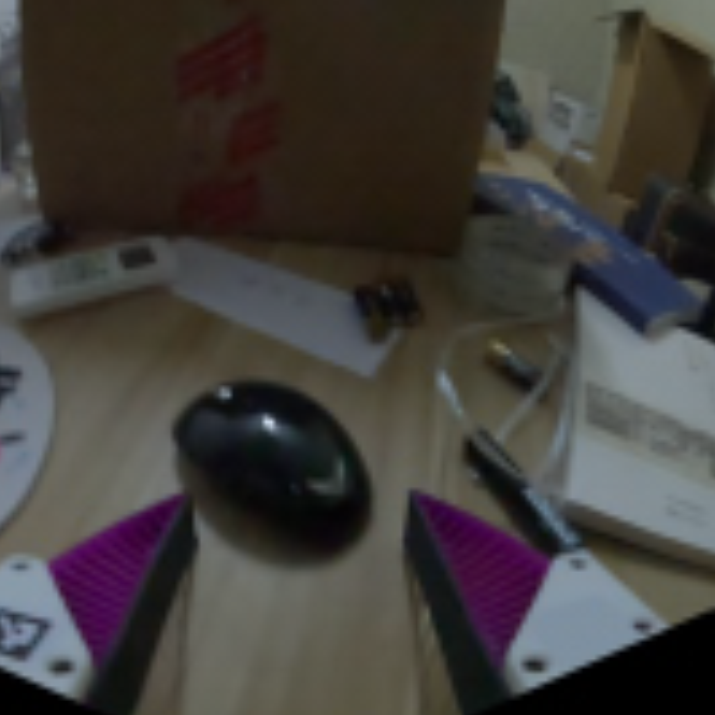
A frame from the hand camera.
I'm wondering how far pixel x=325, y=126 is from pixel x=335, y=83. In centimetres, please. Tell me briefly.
Just about 3.7 cm.
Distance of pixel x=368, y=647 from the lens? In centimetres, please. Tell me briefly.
It's roughly 16.6 cm from the lens.
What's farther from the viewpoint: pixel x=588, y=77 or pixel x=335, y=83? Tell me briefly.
Pixel x=588, y=77 sits farther back.
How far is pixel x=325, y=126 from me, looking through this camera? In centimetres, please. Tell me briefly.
It's about 34.0 cm away.
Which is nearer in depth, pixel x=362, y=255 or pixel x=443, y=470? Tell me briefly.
Pretty sure it's pixel x=443, y=470.
